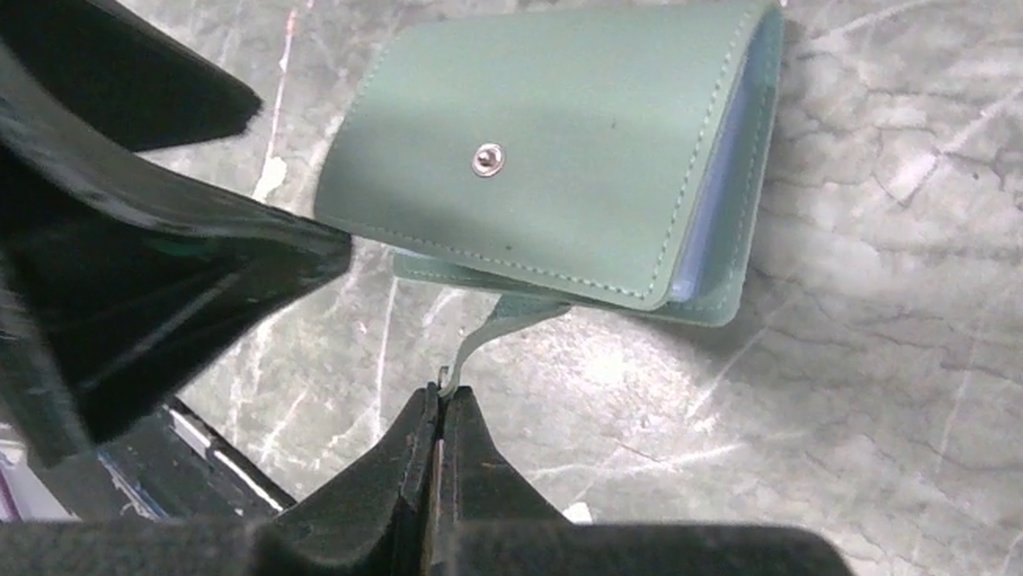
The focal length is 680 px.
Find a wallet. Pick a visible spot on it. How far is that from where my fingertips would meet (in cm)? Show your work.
Where the fingertips would meet: pixel (443, 404), depth ≈ 14.9 cm
Wallet: pixel (548, 156), depth ≈ 15.7 cm
Ahead = object depth - fingertip depth = 15.7 - 14.9 = 0.8 cm
Right of the fingertips ≈ 2.4 cm
Down from the fingertips ≈ -5.6 cm
Distance = sqrt(ahead^2 + right^2 + down^2) = sqrt(0.8^2 + 2.4^2 + (-5.6)^2) = 6.1 cm
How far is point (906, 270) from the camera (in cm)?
15.0
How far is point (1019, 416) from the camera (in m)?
0.141
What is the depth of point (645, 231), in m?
0.141
